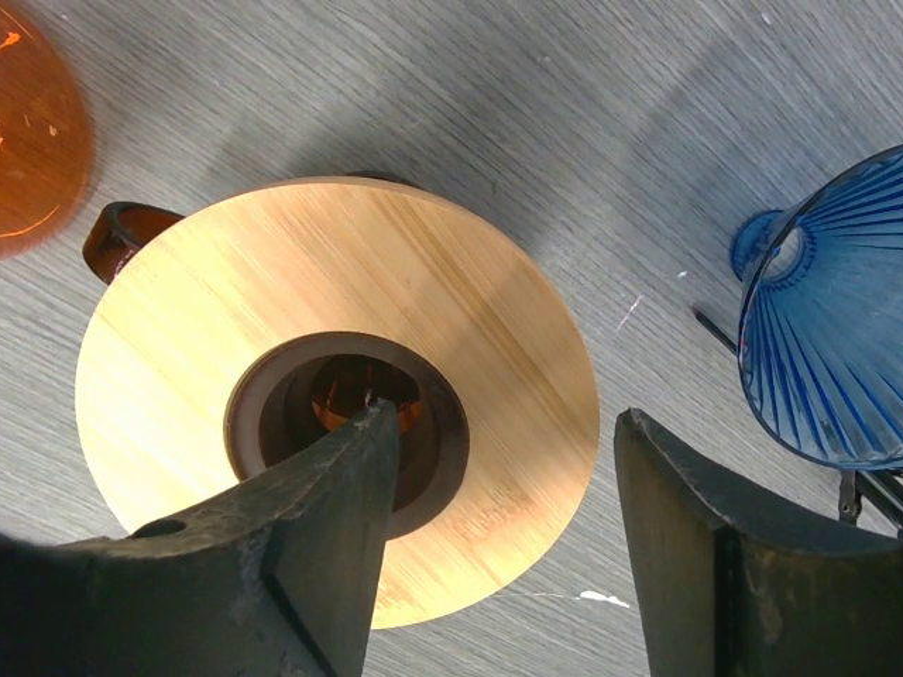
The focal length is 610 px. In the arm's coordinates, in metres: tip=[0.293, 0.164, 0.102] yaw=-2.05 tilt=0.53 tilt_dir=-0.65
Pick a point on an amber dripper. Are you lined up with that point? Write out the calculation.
Amber dripper: at (7, 123)
Going straight down, the gripper lands at: (505, 420)
Error right in the picture ~ -0.146 m
Error up in the picture ~ 0.069 m
Picture right, in the arm's axes = (cos(yaw), sin(yaw)) = (cos(-2.05), sin(-2.05)) = (-0.461, -0.887)
Picture up, in the arm's axes = (-sin(yaw), cos(yaw)) = (0.887, -0.461)
Move = error right * picture right + error up * picture up = -0.146 * (-0.461, -0.887) + 0.069 * (0.887, -0.461) = (0.129, 0.098) m
New position = tip + move = (0.293, 0.164) + (0.129, 0.098) = (0.422, 0.262) m
Length of the move = sqrt(0.129**2 + 0.098**2) = 0.162 m
Lined up (within 0.02 m)? 0.162 >= 0.02, so no
